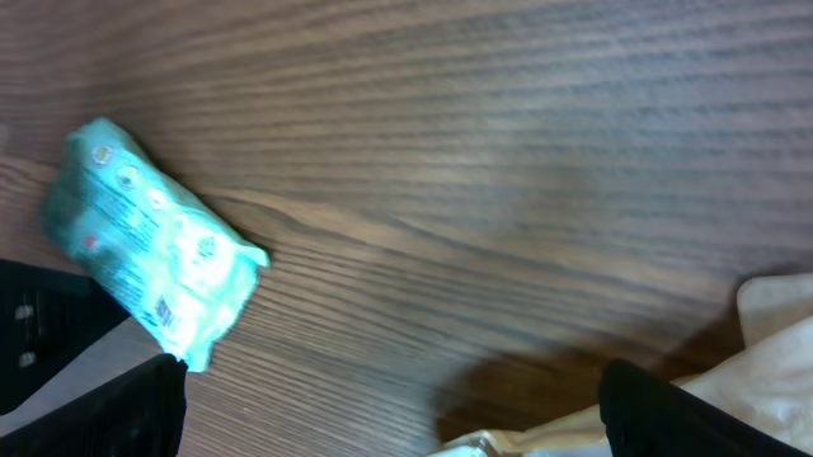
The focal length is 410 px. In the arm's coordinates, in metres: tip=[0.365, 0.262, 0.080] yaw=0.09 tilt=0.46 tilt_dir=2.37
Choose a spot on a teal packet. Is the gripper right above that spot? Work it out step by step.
Teal packet: pixel (165, 255)
Spot straight below the gripper: (466, 291)
Gap right in the image ≈ -0.149 m
Gap up in the image ≈ 0.010 m
Image right, in the arm's axes = (cos(yaw), sin(yaw)) = (cos(0.09), sin(0.09)) = (0.996, 0.090)
Image up, in the arm's axes = (-sin(yaw), cos(yaw)) = (-0.090, 0.996)
Move = gap right × image right + gap up × image up = -0.149 × (0.996, 0.090) + 0.010 × (-0.090, 0.996) = (-0.149, -0.003) m
Target = tip + move = (0.365, 0.262) + (-0.149, -0.003) = (0.216, 0.259) m
Distance to move = √((-0.149)² + (-0.003)²) = 0.149 m
Lined up (within 0.02 m)? 0.149 ≥ 0.02, so no
